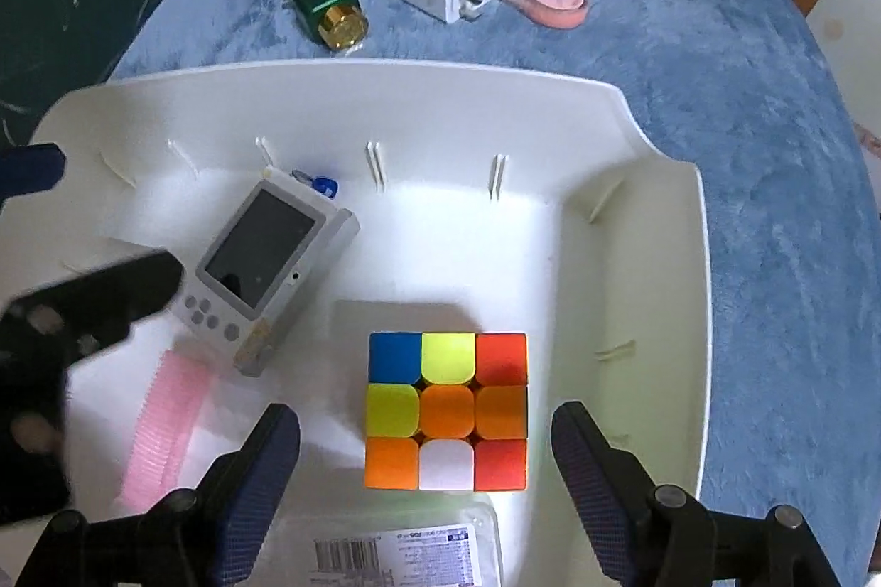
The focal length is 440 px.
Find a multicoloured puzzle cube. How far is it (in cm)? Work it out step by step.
Position in the image: (446, 396)
Edges: (366, 410), (527, 412)
Apparent size = sqrt((527 - 366)**2 + (412 - 410)**2) = 161 px
Actual size ~ 5.2 cm
Depth = focal length * actual size / apparent size = 440 * 5.2 / 161 = 14.2 cm
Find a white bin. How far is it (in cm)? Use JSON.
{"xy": [513, 201], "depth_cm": 21.1}
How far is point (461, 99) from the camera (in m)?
0.15
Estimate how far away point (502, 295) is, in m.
0.20
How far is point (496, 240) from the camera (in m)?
0.21
